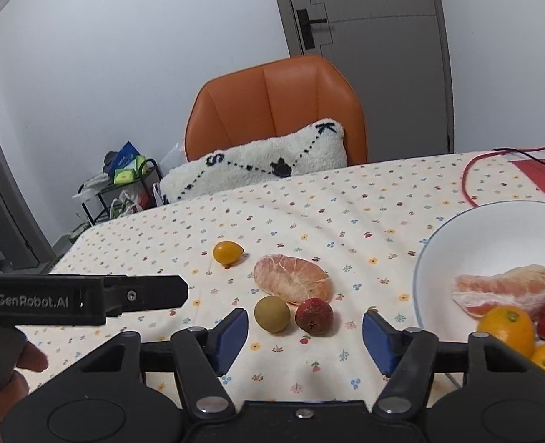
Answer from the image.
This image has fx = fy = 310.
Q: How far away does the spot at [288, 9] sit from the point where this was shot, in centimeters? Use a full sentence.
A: The spot at [288, 9] has a depth from the camera of 138.7 cm.
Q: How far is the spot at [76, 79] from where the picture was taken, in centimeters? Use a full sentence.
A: Looking through the camera, the spot at [76, 79] is about 169.6 cm away.
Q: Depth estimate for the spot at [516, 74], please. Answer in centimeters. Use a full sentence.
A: Seen from the camera, the spot at [516, 74] lies at a depth of 79.4 cm.
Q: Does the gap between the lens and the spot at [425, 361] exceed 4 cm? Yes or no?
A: Yes
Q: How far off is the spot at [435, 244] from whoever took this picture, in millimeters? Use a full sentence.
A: The camera is separated from the spot at [435, 244] by 199 mm.
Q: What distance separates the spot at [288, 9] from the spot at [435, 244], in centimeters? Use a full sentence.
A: Going straight from the spot at [288, 9] to the spot at [435, 244] covers 165.6 cm.
